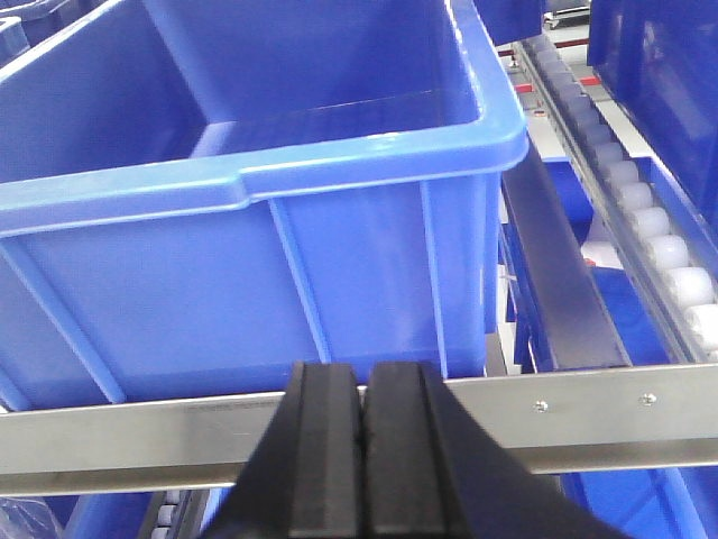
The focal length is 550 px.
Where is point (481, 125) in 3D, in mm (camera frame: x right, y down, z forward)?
(50, -51, 223)

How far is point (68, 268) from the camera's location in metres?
0.277

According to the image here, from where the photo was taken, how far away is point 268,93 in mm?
671

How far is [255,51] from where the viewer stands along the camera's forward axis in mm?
643

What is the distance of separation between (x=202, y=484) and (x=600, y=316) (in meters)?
0.268

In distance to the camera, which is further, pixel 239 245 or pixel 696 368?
pixel 696 368

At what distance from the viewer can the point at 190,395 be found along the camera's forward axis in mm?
339

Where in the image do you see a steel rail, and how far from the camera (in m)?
[585, 407], 0.316 m

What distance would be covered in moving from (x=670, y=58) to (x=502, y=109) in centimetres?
30.2

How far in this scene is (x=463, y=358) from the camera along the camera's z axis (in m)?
0.311

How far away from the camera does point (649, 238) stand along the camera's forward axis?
42.7 cm

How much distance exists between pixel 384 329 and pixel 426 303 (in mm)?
29

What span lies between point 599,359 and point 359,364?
0.133 meters

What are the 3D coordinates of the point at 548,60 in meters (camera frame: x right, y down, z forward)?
(0.251, -0.252, 0.735)

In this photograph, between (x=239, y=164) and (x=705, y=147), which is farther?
(x=705, y=147)

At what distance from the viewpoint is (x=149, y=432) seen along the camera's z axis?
1.133ft

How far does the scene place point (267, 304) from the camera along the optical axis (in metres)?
0.288

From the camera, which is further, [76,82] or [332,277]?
[76,82]
